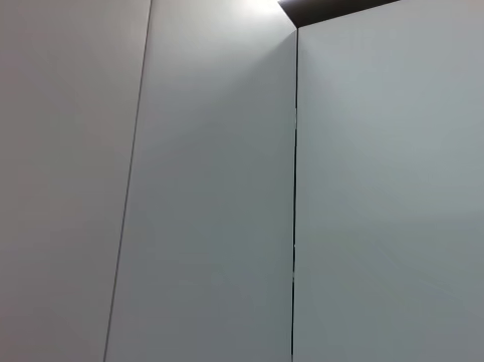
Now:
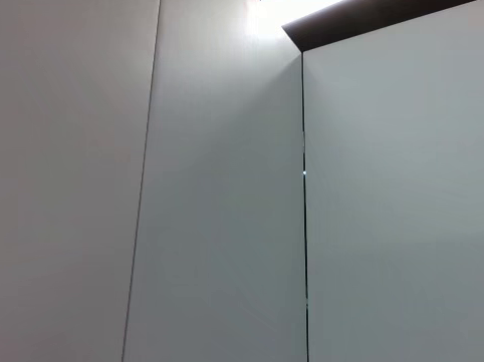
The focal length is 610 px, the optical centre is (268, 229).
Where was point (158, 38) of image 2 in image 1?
[152, 9]
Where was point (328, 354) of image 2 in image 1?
[312, 327]
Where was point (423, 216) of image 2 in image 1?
[410, 195]
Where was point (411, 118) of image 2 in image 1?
[402, 98]
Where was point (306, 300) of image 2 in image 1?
[293, 274]
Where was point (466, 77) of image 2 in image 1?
[458, 59]
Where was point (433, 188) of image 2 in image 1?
[421, 168]
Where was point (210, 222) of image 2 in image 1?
[199, 194]
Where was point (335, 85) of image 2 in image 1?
[330, 62]
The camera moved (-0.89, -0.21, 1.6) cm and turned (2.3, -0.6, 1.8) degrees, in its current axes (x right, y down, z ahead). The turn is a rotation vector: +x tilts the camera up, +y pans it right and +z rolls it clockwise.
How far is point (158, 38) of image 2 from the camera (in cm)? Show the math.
Match in image 1: (152, 9)
Lens distortion: small
With the camera's turn undone = (152, 9) rotated by (-2.3, 0.6, -1.8) degrees = (154, 40)
Shift in x = 154 − 158 = -4 px, too small to triangulate
Depth by eye ≈ 78.9 cm
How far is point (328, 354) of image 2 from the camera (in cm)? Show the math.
Match in image 1: (312, 327)
Lens distortion: small
With the camera's turn undone = (312, 327) rotated by (-2.3, 0.6, -1.8) degrees = (322, 351)
Shift in x = 322 − 328 = -6 px, too small to triangulate
Depth by eye ≈ 100.8 cm
